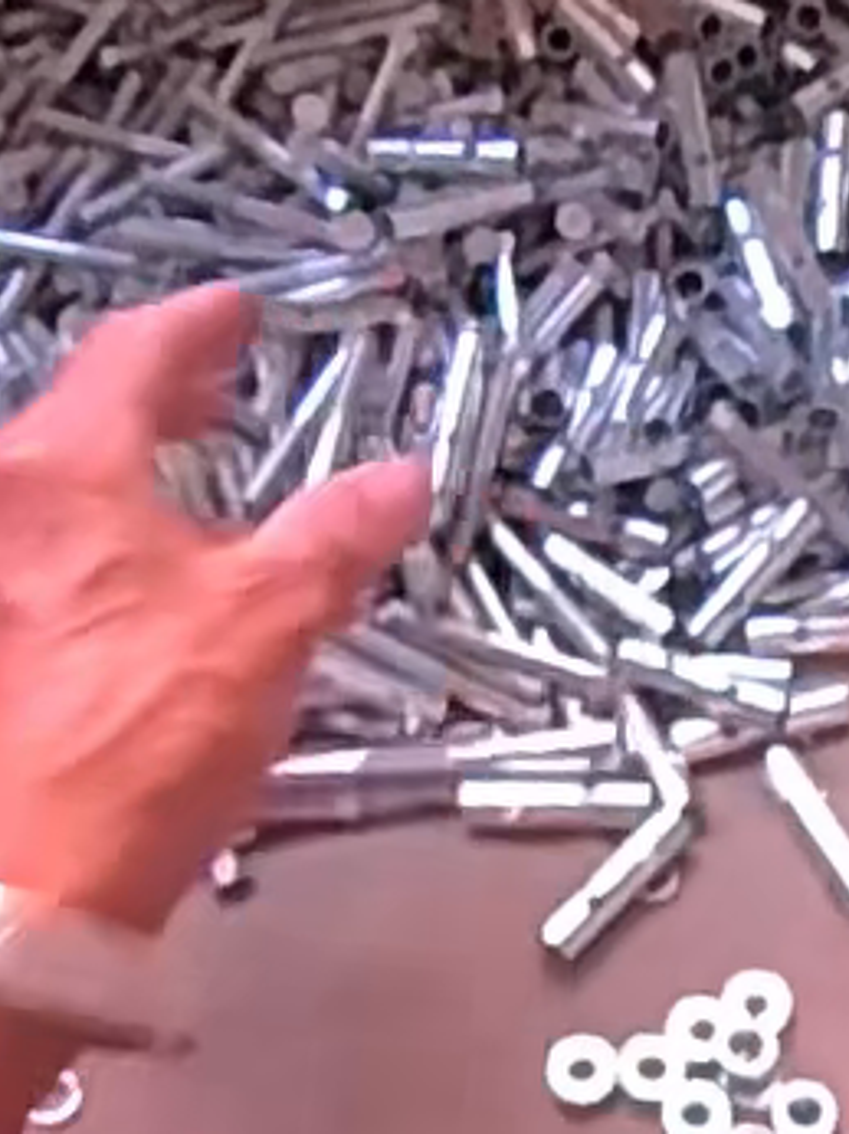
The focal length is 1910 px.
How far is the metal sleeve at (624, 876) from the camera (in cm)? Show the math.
Opposite edges: (687, 810), (546, 951)
Actual span ≈ 4.5 cm
Apparent span = sqrt((687 - 546)^2 + (951 - 810)^2) = 199 px
Depth = focal length * actual span / apparent span = 1910 * 4.5 / 199 = 43.2 cm
